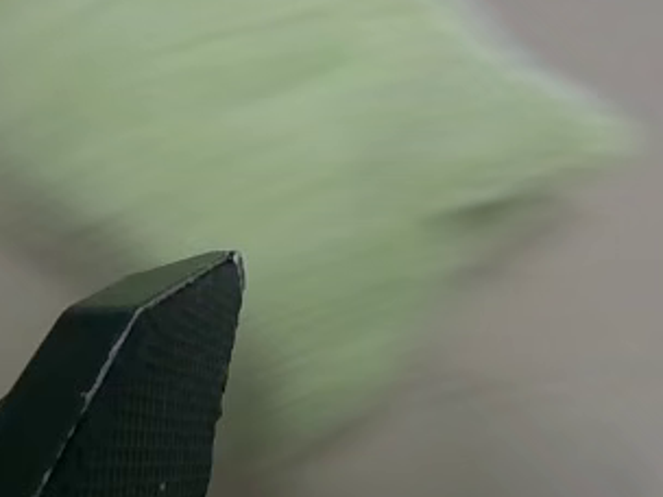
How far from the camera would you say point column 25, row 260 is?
approx. 17.6 centimeters

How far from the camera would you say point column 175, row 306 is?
approx. 9.0 centimeters

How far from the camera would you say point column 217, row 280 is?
approx. 10.2 centimeters

